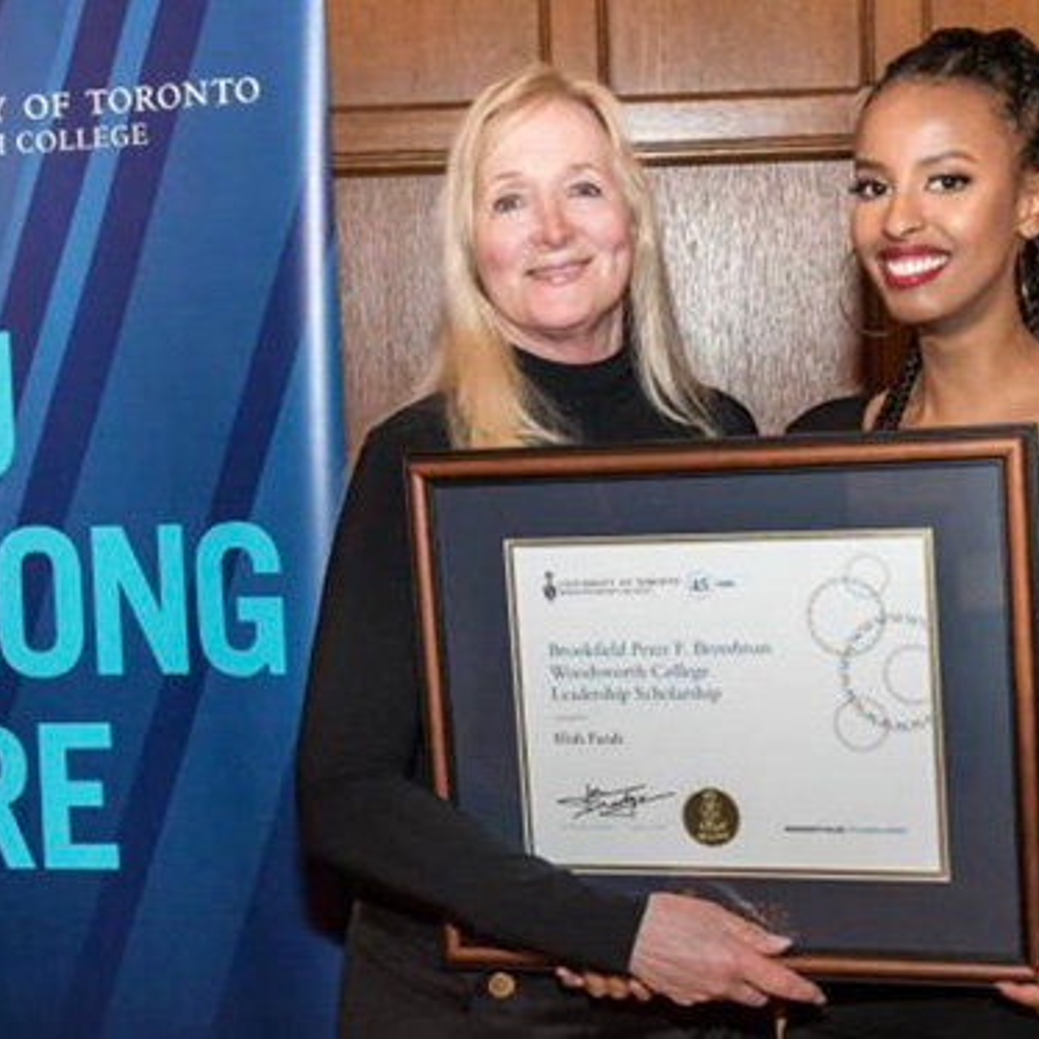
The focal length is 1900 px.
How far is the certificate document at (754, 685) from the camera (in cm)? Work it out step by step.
Edges: (516, 705), (941, 705)
Actual size ≈ 29.1 cm
Apparent size = 941 - 516 = 425 px
Depth = focal length · actual size / apparent size = 1900 · 29.1 / 425 = 130.1 cm
